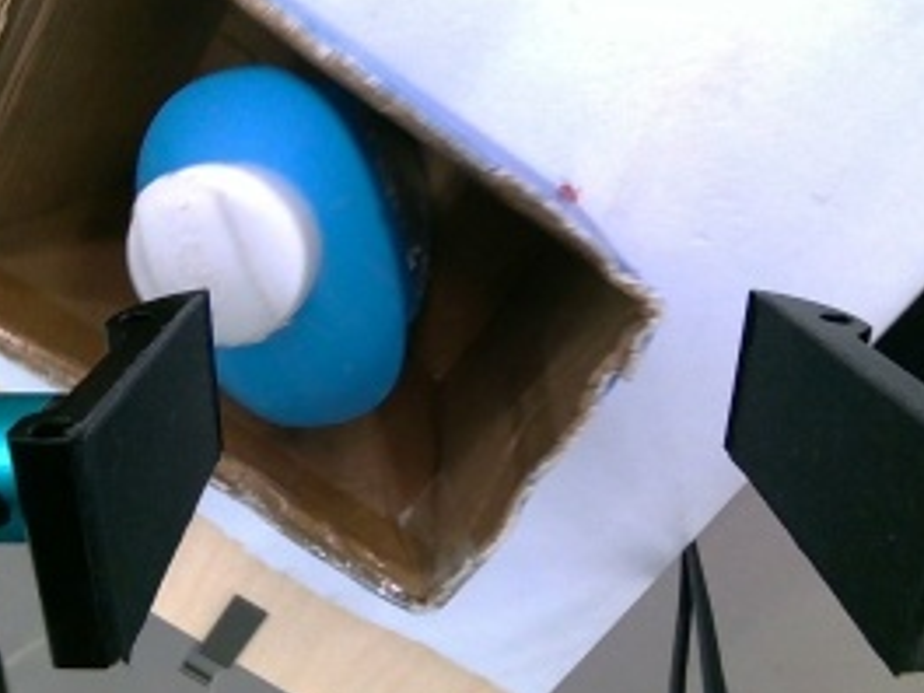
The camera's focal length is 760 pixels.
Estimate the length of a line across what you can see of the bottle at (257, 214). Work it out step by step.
Real span ≈ 8.0 cm
Opposite edges: (207, 80), (335, 420)
Span in pixels = √((335 − 207)² + (420 − 80)²) = 363 px
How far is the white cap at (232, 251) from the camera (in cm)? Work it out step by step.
Real span ≈ 3.5 cm
Opposite edges: (140, 194), (303, 296)
Span in pixels = √((303 − 140)² + (296 − 194)²) = 192 px
Distance = focal length × real span ÷ span in pixels = 760 × 3.5 ÷ 192 = 13.9 cm
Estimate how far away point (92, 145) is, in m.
0.245
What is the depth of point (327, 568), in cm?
38.6
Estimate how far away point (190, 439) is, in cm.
9.6
